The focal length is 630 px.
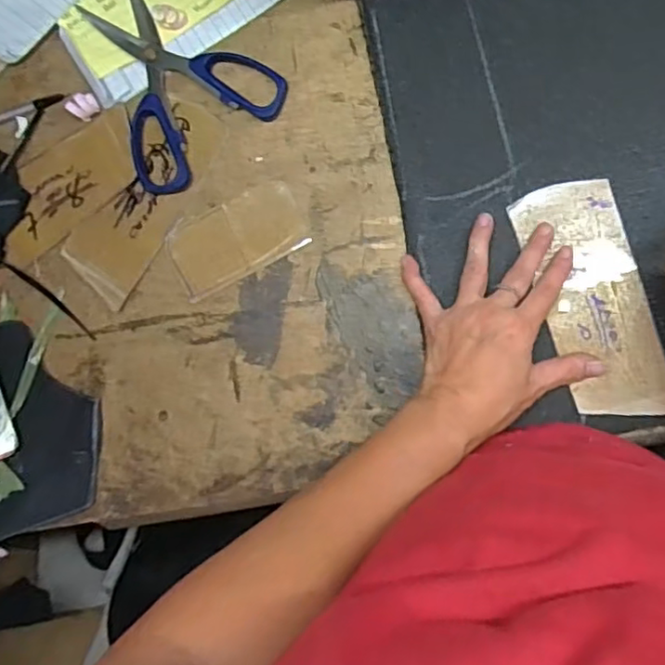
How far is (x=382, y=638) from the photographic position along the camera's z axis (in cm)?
24.1

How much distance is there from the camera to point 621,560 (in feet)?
0.852

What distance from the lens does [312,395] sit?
46.6 centimetres

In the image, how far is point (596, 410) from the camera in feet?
1.361

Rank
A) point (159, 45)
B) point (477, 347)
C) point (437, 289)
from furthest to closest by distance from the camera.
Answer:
point (159, 45)
point (437, 289)
point (477, 347)

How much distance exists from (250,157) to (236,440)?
0.208 metres

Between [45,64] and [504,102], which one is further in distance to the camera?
[45,64]

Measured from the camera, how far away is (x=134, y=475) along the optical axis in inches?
19.61

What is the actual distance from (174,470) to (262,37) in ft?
1.080

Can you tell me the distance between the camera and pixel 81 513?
0.503 meters

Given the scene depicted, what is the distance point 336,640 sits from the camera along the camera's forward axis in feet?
0.810

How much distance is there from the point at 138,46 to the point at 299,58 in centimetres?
12.7

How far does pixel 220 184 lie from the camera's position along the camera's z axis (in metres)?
0.480

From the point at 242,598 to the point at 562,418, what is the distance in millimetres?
222

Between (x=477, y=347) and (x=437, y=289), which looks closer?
(x=477, y=347)

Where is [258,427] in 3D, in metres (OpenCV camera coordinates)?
(-0.049, 0.065, 0.475)

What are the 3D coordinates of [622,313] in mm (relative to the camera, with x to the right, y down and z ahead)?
(200, -13, 410)

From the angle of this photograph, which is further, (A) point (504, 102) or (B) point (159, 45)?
(B) point (159, 45)

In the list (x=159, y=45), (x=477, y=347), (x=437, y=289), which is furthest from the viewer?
(x=159, y=45)

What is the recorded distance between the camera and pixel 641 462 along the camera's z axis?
353mm

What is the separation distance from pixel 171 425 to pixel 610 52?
422 millimetres

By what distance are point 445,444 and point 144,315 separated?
24.9cm

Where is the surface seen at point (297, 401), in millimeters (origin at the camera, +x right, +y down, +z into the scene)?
(-22, 47, 468)
